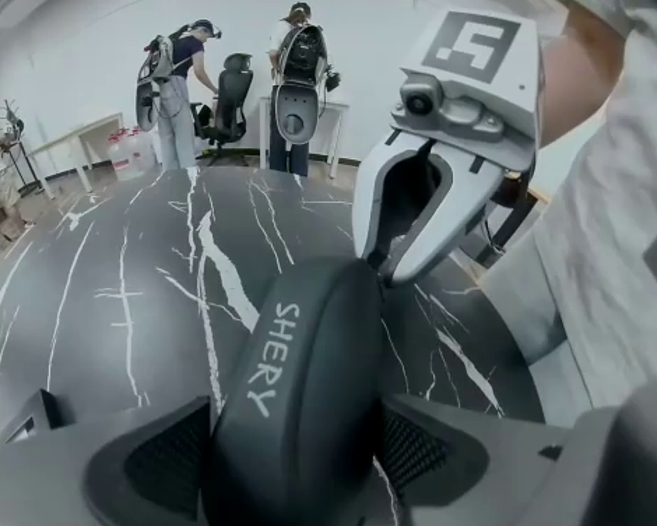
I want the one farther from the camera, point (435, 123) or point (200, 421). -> The more distant is point (435, 123).
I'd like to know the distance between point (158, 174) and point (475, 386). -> My estimate is 21.2 inches.
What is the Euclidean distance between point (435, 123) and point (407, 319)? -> About 5.8 inches.
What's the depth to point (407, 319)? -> Roughly 6.9 inches from the viewpoint.
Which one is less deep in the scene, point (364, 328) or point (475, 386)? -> Looks like point (364, 328).
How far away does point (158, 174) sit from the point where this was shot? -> I'd estimate 12.2 inches.
